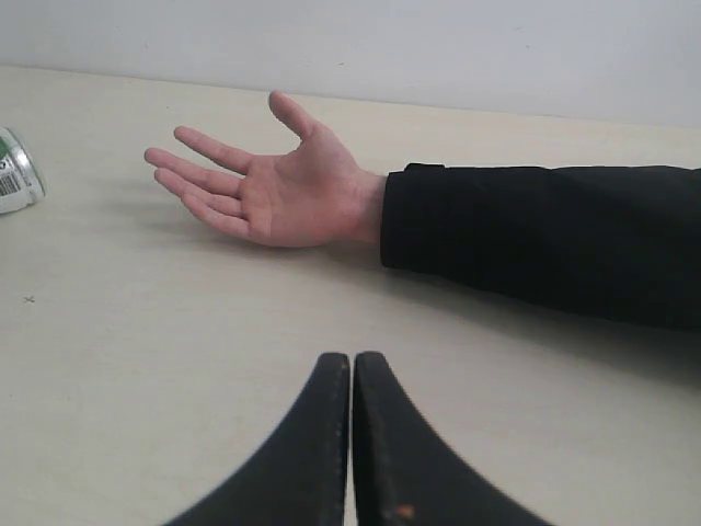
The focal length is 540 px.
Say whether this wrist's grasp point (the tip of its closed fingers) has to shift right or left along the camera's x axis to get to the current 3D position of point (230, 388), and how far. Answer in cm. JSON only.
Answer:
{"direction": "left", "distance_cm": 8.1}

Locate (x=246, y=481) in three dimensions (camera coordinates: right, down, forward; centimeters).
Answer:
(-1.3, 3.1, 7.0)

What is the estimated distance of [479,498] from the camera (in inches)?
2.61

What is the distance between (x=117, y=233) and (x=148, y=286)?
7.8 centimetres

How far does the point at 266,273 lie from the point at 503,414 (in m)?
0.210

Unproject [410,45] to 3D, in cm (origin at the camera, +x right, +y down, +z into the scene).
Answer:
(7.1, -22.7, 62.8)

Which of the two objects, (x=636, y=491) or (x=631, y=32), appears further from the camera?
(x=631, y=32)

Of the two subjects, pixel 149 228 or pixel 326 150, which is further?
pixel 149 228

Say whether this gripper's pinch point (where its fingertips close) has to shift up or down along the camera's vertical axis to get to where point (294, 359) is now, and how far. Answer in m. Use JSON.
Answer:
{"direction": "down", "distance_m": 0.050}

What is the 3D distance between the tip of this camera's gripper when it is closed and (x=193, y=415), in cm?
26.1

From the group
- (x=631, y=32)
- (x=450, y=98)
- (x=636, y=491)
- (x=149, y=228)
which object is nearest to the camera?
(x=636, y=491)

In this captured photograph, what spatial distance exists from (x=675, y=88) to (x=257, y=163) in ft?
1.591

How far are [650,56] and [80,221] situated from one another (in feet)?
1.990

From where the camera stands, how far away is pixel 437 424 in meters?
0.345

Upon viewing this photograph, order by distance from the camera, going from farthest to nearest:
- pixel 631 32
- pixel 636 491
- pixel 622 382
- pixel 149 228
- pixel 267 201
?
pixel 631 32
pixel 149 228
pixel 267 201
pixel 622 382
pixel 636 491

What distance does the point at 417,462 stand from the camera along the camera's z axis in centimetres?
7.5

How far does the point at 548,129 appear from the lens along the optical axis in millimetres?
634

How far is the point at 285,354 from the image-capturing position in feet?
1.261

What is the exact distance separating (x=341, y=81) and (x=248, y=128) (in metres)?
0.136

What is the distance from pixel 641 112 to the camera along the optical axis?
63.6 cm

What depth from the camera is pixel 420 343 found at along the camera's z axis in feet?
1.289

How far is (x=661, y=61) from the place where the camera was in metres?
0.594

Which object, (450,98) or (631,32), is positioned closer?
(631,32)

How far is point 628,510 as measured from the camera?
0.309 m

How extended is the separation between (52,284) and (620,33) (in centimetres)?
60.2

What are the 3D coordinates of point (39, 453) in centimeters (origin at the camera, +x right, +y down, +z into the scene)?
(-18.6, 12.7, 32.8)

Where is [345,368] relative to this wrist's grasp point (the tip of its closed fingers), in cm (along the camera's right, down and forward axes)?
(-0.2, -0.8, -1.3)
